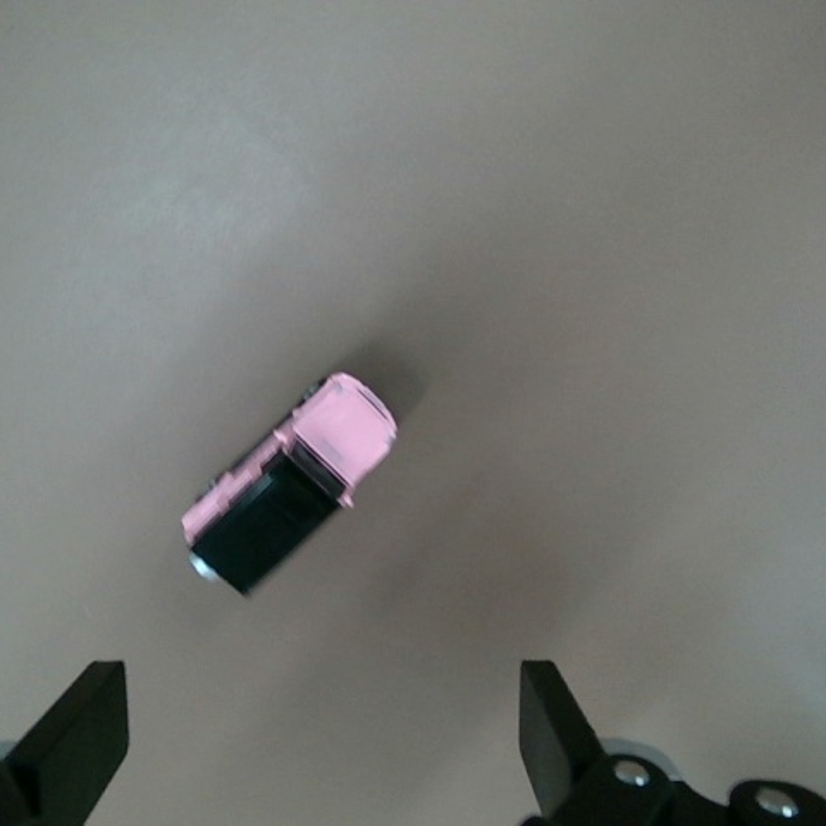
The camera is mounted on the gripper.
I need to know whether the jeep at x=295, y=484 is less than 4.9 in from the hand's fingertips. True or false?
false
